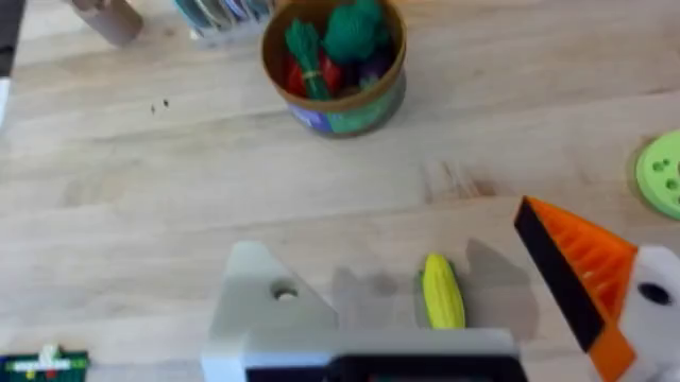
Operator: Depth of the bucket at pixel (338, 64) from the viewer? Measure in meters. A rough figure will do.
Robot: 0.40 m
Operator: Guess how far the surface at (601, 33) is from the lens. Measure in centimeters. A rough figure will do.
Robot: 43 cm
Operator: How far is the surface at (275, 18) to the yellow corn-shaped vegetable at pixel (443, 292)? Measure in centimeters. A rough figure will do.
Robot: 31 cm
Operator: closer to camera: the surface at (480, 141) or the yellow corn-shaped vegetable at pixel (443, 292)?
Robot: The yellow corn-shaped vegetable at pixel (443, 292)
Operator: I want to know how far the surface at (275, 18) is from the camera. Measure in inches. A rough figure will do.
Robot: 15 in
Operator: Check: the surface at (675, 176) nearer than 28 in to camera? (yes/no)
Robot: Yes
